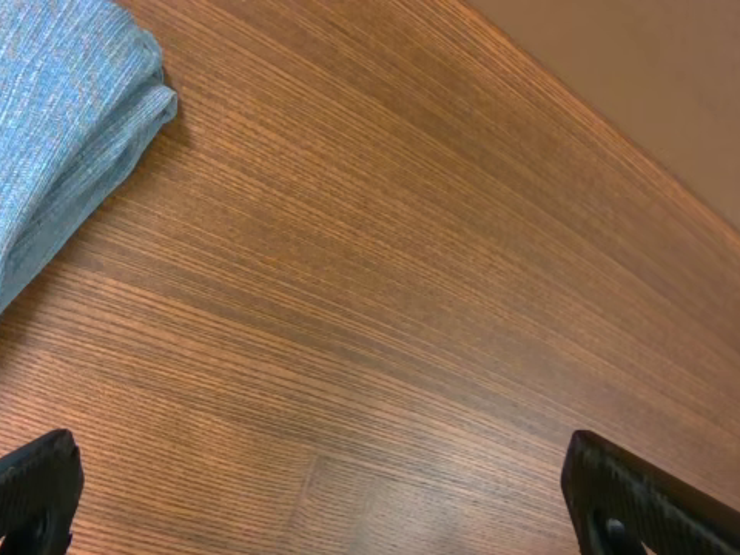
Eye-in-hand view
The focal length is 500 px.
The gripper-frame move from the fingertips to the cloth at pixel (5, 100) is 108 millimetres left, 53 millimetres up and 105 millimetres forward.
